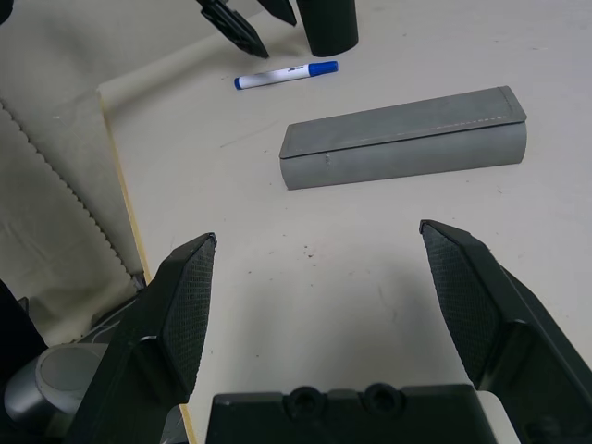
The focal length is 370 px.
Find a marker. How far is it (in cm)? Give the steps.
Location: (311, 69)
Opposite edges: (234, 83), (338, 65)
Apparent size = √((338 − 234)² + (83 − 65)²) = 106 px
Physical size ≈ 11.6 cm
Distance = focal length × physical size ÷ apparent size = 370 × 11.6 ÷ 106 = 40.5 cm
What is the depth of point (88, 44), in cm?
83.2
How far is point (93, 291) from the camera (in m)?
1.082
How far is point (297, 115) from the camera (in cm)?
33.6
